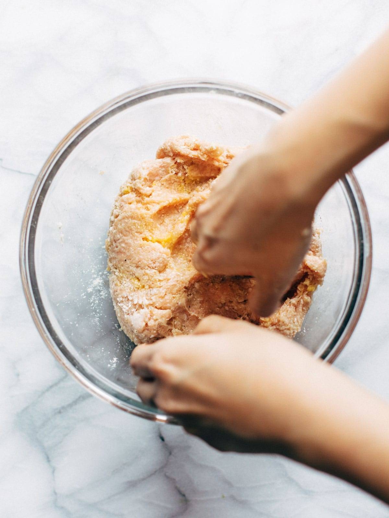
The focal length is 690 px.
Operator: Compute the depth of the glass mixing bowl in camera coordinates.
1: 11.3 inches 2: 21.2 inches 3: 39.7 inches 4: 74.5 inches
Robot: 2
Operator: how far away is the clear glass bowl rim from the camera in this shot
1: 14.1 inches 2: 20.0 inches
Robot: 2
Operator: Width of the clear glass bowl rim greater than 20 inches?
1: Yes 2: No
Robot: 2
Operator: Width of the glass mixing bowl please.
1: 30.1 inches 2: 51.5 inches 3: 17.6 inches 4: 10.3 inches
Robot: 4
